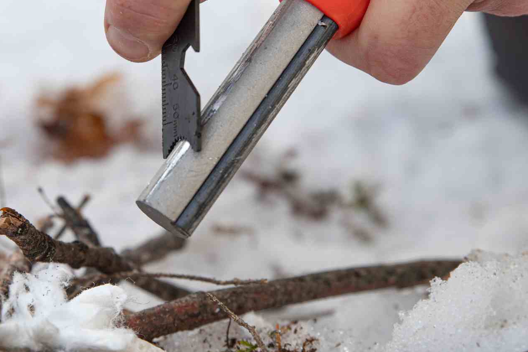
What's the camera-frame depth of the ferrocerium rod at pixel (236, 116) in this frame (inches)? 11.0 inches
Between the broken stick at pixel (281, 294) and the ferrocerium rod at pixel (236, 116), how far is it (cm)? 5.3 centimetres
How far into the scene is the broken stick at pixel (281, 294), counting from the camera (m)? 0.297 metres
